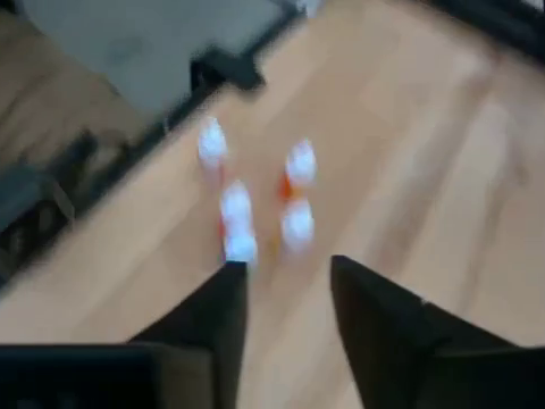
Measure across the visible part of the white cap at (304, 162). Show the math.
Actual span: about 1.7 cm
Endpoints: (286, 162), (315, 162)
Apparent span = 315 - 286 = 29 px
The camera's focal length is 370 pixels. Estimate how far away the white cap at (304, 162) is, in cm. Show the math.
Depth = focal length * actual span / apparent span = 370 * 1.7 / 29 = 21.7 cm
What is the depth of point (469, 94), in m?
0.337
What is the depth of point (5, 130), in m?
0.520
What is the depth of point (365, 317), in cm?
8.1
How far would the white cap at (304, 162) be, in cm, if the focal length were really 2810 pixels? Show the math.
Depth = focal length * actual span / apparent span = 2810 * 1.7 / 29 = 164.7 cm
